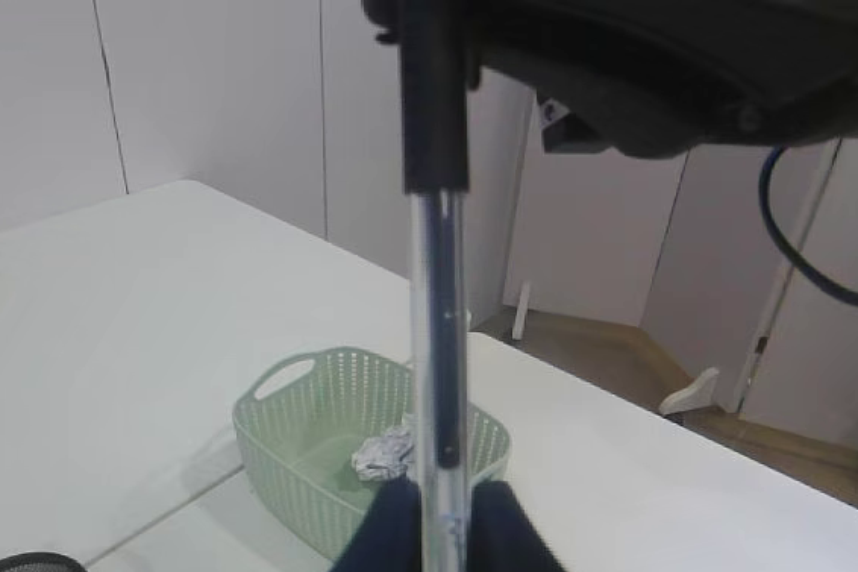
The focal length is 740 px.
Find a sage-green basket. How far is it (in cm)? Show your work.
Pixel: (300, 433)
Edges: (273, 513), (355, 349)
Size in pixels = sqrt((355 - 273)^2 + (513 - 349)^2) = 183 px
Real size: about 16.2 cm
Depth = focal length * real size / size in pixels = 740 * 16.2 / 183 = 65.5 cm
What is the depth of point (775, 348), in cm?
182.9
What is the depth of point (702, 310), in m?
1.96
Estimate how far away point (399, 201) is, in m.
1.68
